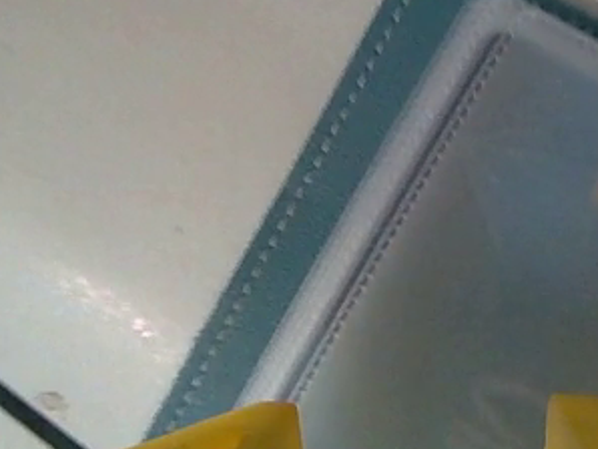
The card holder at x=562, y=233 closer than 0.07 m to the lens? No
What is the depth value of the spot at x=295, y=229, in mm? Roughly 129 mm
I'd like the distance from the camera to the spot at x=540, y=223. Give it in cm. Roughly 11 cm
